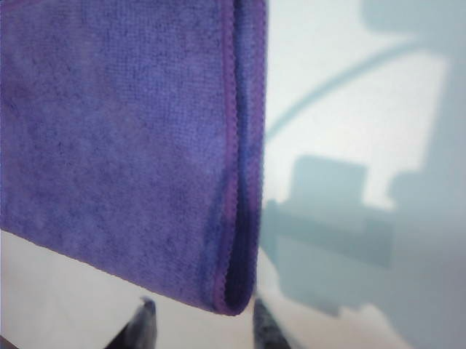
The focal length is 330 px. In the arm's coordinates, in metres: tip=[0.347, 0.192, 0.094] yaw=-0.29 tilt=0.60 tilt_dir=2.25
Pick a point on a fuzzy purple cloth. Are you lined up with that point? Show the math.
Fuzzy purple cloth: pixel (133, 98)
Where the gripper would land if lowered straight down: (282, 235)
Offset right in the image ≈ -0.069 m
Offset up in the image ≈ 0.056 m
Image right, in the arm's axes = (cos(yaw), sin(yaw)) = (cos(-0.29), sin(-0.29)) = (0.958, -0.286)
Image up, in the arm's axes = (-sin(yaw), cos(yaw)) = (0.286, 0.958)
Move = offset right · image right + offset up · image up = -0.069 · (0.958, -0.286) + 0.056 · (0.286, 0.958) = (-0.050, 0.073) m
Target = tip + move = (0.347, 0.192) + (-0.050, 0.073) = (0.297, 0.265) m
Distance to move = √((-0.050)² + 0.073²) = 0.088 m
Lined up (within 0.02 m)? 0.088 ≥ 0.02, so no
